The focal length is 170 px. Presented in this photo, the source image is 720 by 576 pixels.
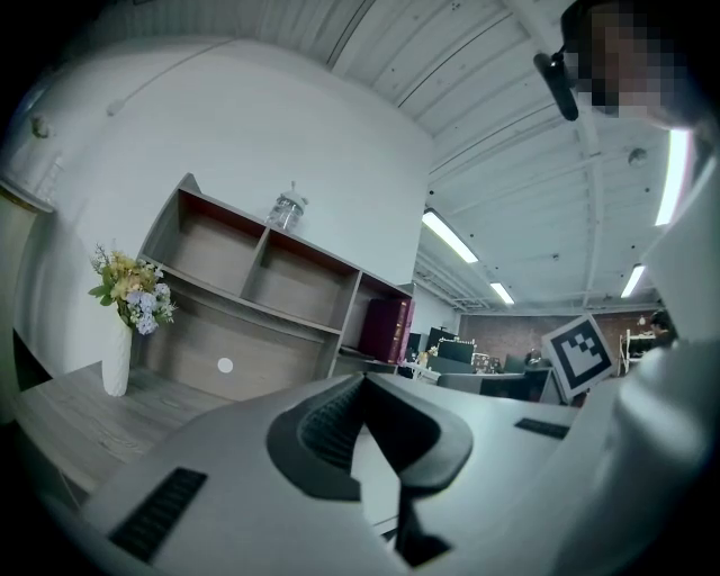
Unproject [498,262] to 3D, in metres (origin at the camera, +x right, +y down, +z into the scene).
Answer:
(2.641, -0.515, 2.714)

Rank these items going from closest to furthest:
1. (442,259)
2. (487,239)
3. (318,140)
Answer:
(318,140)
(487,239)
(442,259)

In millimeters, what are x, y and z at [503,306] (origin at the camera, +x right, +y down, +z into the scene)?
(4232, 504, 4175)

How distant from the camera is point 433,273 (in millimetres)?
3912

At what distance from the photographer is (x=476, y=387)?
14.5 cm

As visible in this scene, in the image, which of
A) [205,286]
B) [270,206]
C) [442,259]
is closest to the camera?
[205,286]

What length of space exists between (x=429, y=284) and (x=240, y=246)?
4.496m

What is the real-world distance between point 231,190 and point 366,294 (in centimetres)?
66.0

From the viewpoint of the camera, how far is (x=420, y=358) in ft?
9.634

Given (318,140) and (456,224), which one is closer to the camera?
(318,140)

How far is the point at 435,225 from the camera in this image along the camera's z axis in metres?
1.831

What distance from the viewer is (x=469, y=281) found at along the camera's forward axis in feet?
12.324

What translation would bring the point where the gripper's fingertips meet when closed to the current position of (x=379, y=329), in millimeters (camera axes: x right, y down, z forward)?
(63, 94, 510)

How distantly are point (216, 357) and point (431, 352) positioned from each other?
313.8 centimetres

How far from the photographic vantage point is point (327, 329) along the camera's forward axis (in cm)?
48.9

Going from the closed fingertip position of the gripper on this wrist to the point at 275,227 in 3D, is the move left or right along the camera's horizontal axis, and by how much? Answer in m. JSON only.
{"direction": "left", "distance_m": 0.246}

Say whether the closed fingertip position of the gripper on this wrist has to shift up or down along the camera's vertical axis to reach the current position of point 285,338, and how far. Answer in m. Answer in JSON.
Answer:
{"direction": "down", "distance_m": 0.111}

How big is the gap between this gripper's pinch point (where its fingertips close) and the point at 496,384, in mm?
136

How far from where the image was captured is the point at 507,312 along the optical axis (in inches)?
158.99

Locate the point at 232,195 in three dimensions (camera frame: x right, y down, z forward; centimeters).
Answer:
(-45.4, -33.5, 47.4)

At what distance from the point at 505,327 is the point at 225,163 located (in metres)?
6.139

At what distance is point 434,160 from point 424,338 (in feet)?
13.757

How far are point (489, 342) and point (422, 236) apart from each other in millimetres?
4003

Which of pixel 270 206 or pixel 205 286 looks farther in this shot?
pixel 270 206

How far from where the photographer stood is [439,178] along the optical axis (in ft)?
5.485

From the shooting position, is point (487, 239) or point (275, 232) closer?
point (275, 232)

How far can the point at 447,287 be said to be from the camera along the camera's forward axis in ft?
14.026
